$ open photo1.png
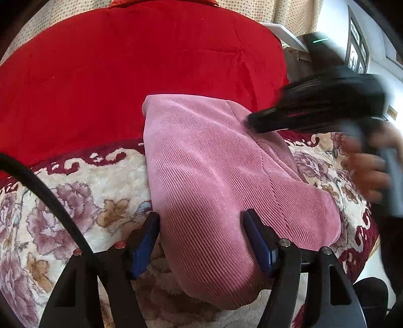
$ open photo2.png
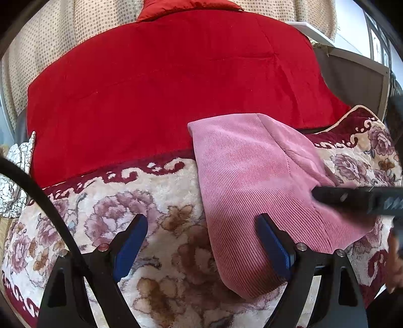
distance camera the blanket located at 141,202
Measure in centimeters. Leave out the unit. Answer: 24.7
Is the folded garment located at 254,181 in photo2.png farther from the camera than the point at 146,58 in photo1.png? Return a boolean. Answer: False
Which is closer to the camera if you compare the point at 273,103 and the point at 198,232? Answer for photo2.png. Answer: point at 198,232
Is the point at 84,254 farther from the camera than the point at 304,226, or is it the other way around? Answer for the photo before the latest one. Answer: point at 304,226
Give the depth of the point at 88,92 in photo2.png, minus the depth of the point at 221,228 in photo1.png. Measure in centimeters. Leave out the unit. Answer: 24.6
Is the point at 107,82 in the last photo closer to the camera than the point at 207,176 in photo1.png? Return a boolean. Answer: False
